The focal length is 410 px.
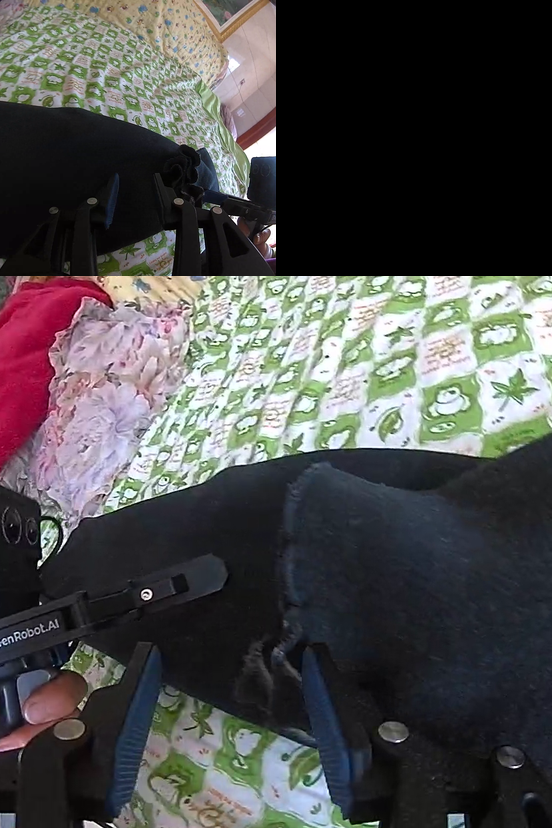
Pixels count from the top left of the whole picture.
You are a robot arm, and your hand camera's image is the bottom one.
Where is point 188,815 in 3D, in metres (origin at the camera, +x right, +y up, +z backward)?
(-0.043, -0.143, -0.184)

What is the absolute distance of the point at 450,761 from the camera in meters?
0.074

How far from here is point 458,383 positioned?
21.0 centimetres

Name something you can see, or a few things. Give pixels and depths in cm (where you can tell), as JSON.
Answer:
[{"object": "red cloth", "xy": [1, 388], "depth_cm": 56.2}, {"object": "floral pillow", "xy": [107, 395], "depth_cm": 59.0}, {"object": "pants", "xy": [500, 615]}]

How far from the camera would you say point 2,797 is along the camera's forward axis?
0.056 meters

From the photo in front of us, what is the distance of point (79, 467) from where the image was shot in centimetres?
56.9

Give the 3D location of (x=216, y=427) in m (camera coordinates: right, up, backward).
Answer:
(-0.060, 0.130, -0.410)

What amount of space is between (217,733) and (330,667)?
0.129 m

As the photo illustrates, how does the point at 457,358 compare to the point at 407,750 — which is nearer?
the point at 407,750

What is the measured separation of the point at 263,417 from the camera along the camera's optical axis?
1.158 ft

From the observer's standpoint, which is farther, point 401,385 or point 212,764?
point 401,385

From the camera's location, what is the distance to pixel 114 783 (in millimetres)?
65

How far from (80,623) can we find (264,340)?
38.9cm

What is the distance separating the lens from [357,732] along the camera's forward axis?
80mm

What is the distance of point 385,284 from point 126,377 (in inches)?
17.56

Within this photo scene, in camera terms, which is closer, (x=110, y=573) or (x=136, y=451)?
(x=110, y=573)

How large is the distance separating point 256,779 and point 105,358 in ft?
2.201

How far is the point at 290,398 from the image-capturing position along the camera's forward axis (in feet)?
1.093
